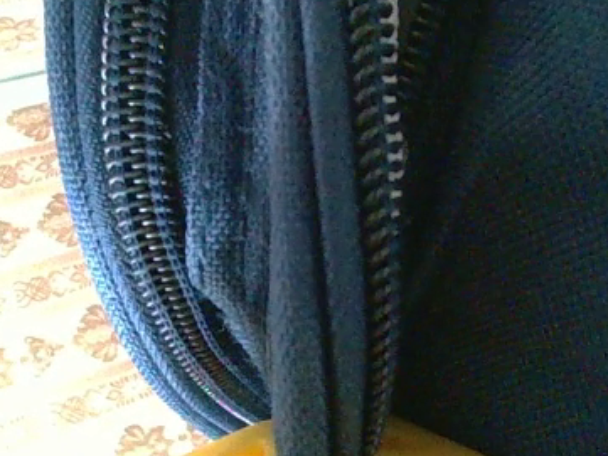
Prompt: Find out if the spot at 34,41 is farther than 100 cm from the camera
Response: no

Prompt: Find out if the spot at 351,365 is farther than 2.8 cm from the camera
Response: yes

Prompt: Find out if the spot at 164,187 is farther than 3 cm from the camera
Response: yes

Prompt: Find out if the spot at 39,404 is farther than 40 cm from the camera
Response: yes

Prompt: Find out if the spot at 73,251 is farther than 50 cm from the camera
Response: yes

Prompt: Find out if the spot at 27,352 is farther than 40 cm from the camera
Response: yes

